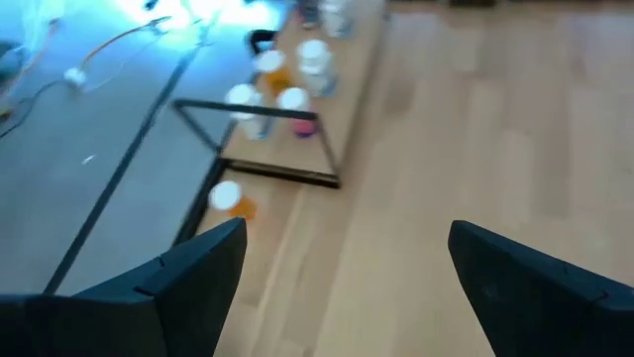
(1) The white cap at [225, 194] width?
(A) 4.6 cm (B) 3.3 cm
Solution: (A)
